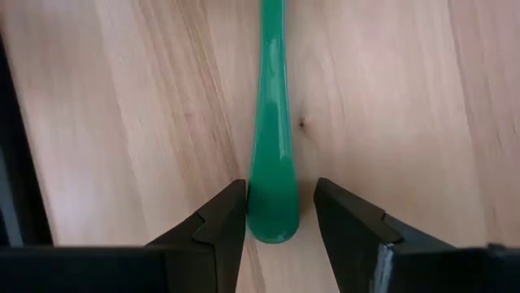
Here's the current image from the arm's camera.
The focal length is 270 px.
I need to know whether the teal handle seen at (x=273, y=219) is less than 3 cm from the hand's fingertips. yes
